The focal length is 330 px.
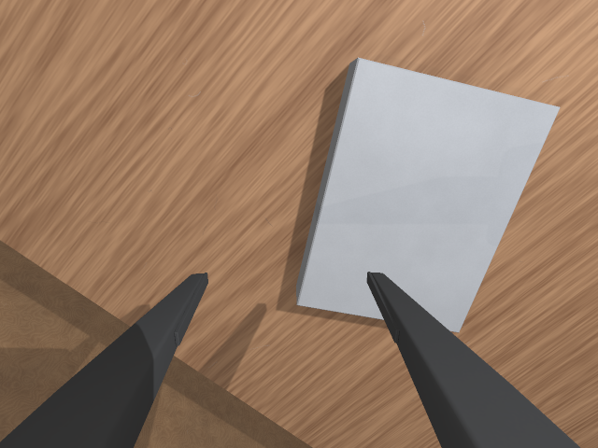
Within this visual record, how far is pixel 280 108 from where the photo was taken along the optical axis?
0.648ft

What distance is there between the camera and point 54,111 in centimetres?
19.5

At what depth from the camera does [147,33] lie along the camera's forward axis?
18.2 cm

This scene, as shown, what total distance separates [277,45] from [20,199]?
0.616ft

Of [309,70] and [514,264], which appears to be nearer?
[309,70]

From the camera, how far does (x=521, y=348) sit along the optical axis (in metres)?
0.262

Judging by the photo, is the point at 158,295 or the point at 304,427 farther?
the point at 304,427

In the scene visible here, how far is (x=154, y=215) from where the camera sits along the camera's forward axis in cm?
21.8

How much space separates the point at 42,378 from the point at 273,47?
0.546m

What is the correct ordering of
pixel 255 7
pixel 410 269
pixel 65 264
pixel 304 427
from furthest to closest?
pixel 304 427 → pixel 65 264 → pixel 410 269 → pixel 255 7

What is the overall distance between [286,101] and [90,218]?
148 millimetres

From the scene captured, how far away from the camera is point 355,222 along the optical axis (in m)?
0.195

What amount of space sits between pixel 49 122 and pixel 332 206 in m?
0.174

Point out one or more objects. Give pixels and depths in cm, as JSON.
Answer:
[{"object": "box", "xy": [417, 189], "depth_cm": 18.9}]

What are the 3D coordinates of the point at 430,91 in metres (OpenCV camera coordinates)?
(0.068, -0.069, 0.172)

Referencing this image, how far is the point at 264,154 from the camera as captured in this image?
206mm

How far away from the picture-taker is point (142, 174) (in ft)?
0.684

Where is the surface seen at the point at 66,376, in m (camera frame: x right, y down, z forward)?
(-0.343, 0.226, 0.491)
